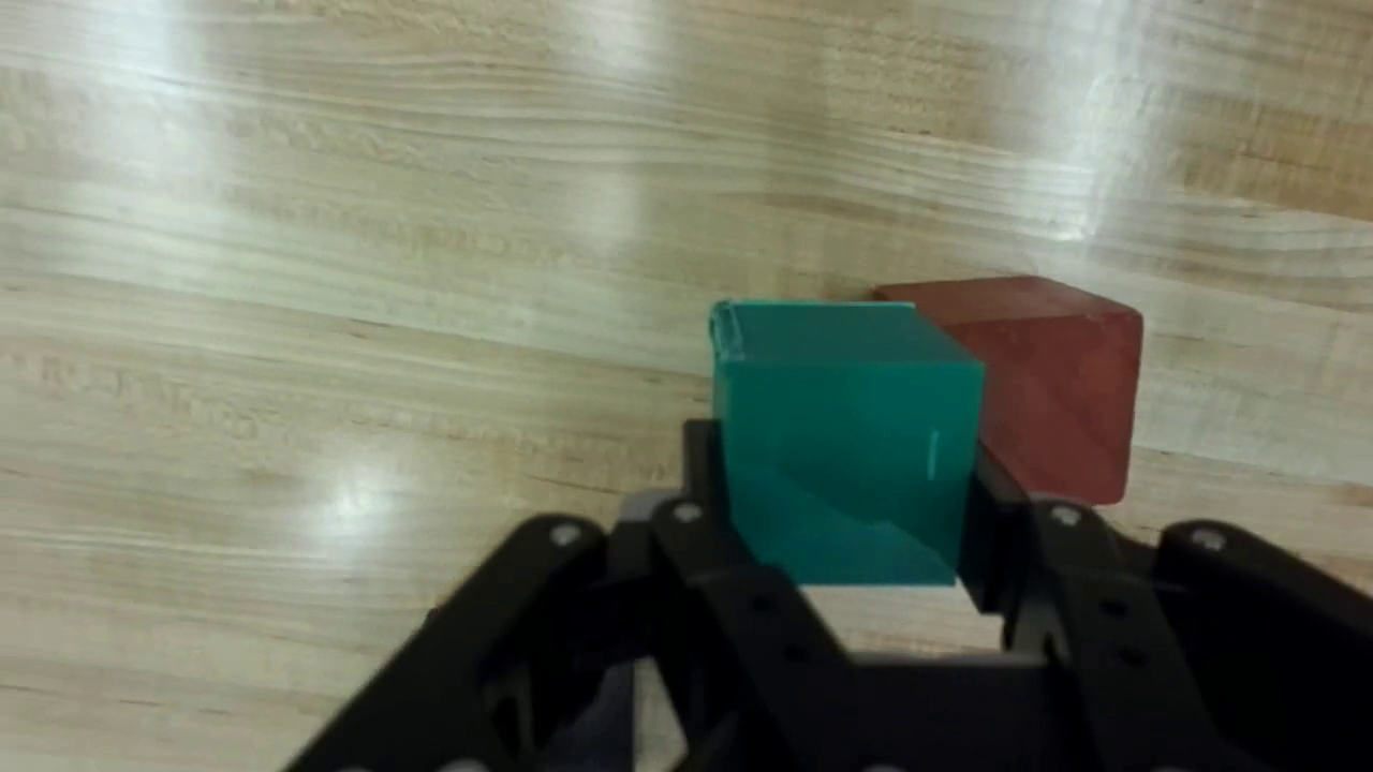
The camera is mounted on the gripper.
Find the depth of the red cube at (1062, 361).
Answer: Approximately 18.2 cm.
